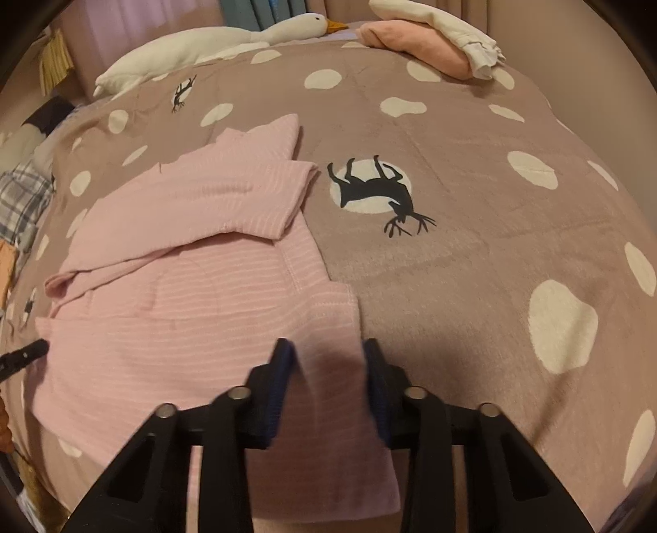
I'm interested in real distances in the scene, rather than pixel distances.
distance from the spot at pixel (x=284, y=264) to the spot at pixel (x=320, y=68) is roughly 42.9cm
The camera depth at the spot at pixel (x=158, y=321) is 15.1cm.
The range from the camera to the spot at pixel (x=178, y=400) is 12.0cm.
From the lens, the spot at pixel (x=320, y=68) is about 34.6cm away.
